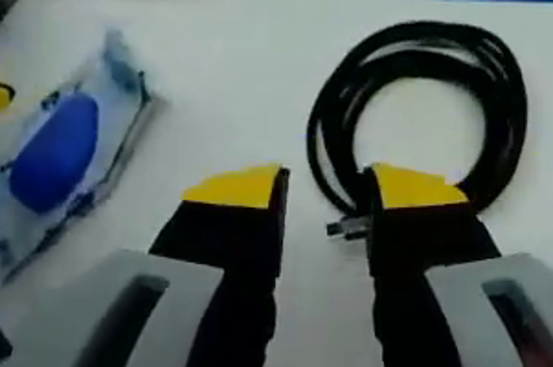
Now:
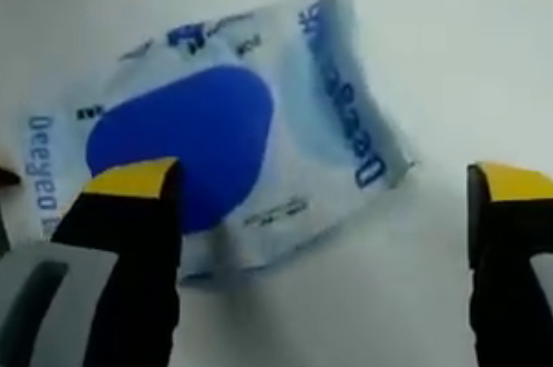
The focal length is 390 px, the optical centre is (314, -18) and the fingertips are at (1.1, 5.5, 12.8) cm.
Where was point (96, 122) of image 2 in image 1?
[11, 169]
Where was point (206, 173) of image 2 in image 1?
[70, 160]
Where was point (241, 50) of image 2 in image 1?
[77, 88]
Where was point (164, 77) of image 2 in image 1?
[41, 124]
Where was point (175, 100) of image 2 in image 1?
[48, 132]
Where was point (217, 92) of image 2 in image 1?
[68, 116]
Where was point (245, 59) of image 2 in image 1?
[79, 91]
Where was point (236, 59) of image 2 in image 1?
[74, 93]
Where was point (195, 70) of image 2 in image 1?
[55, 110]
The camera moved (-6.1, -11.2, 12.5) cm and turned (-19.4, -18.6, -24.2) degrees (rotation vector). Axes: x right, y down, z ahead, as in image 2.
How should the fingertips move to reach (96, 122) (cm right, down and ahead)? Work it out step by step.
Match in image 1: (11, 169)
Lens distortion: significant, but it mostly cancels in the depth
Without the rotation = (11, 169) rotated by (19.4, 18.6, 24.2) degrees = (171, -76)
Parallax in y = -76 - 122 = -198 px
Pixels from centre = -76 - (-18) = -58 px
Depth = (focal length * move down - pixels from centre * move ahead) / parallax = (390 * (-11.2) - (-58) * 12.5) / (-198) = (-4368 - (-725)) / (-198) = -3643 / (-198) = 18.4 cm
Right of the camera ≈ -12.2 cm
Down from the camera ≈ 7.8 cm
From the fingertips = (right, down, depth) - fingertips = (-12.2, 7.8, 18.4) - (1.1, 5.5, 12.8) = (-13.3, 2.3, 5.6) cm
Between the fingers? no
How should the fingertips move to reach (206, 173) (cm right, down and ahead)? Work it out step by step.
Match in image 1: (70, 160)
Lens distortion: significant, but it mostly cancels in the depth
Without the rotation = (70, 160) rotated by (19.4, 18.6, 24.2) degrees = (210, -63)
Parallax in y = -63 - 173 = -236 px
Pixels from centre = -63 - (-18) = -45 px
Depth = (focal length * move down - pixels from centre * move ahead) / parallax = (390 * (-11.2) - (-45) * 12.5) / (-236) = (-4368 - (-562.5)) / (-236) = -3805.5 / (-236) = 16.1 cm
Right of the camera ≈ -5.0 cm
Down from the camera ≈ 8.9 cm
From the fingertips = (right, down, depth) - fingertips = (-5.0, 8.9, 16.1) - (1.1, 5.5, 12.8) = (-6.1, 3.4, 3.3) cm
Between the fingers? no
